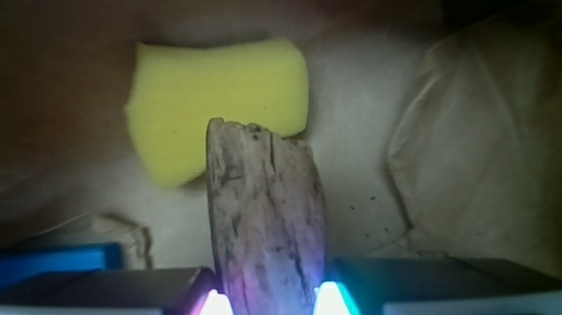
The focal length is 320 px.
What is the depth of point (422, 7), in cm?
11.2
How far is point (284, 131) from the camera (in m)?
0.102
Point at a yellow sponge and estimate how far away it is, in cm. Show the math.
Location: (255, 82)
Opposite edges: (127, 118), (307, 110)
Size in the image = sqrt((307 - 127)**2 + (118 - 110)**2) = 180 px
Physical size ~ 5.4 cm
Depth = focal length * physical size / size in the image = 320 * 5.4 / 180 = 9.6 cm
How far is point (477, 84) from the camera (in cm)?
11.3
